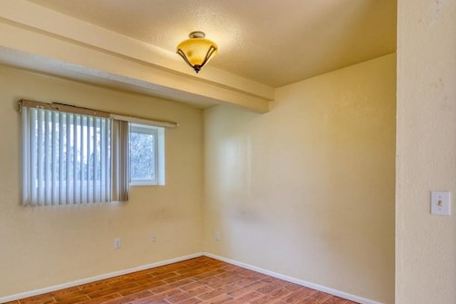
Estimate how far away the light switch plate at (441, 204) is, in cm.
138.7
